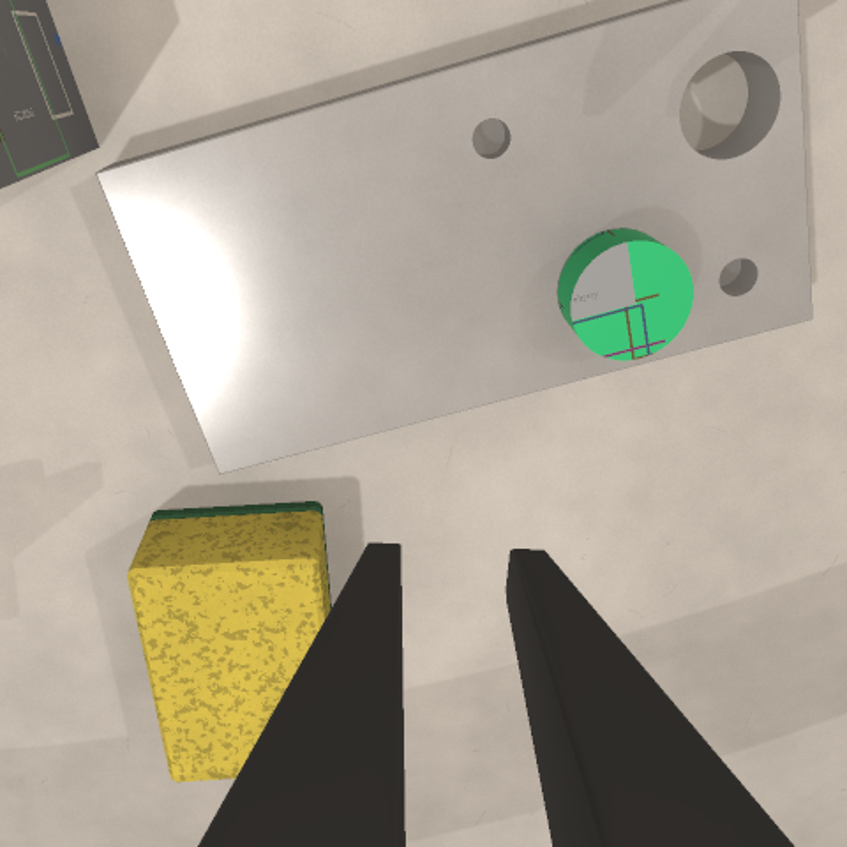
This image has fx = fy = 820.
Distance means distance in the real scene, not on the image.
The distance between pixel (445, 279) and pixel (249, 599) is 0.123 meters.
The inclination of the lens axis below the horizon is 65°.
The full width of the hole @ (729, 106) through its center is 0.029 meters.
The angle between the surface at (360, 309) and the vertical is 90°.
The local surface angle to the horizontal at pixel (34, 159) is 90°.
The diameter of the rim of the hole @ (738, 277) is 0.012 meters.
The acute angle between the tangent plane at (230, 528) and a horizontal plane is 90°.
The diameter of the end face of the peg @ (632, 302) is 0.036 meters.
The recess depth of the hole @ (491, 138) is 0.009 meters.
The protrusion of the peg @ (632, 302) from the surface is 0.017 meters.
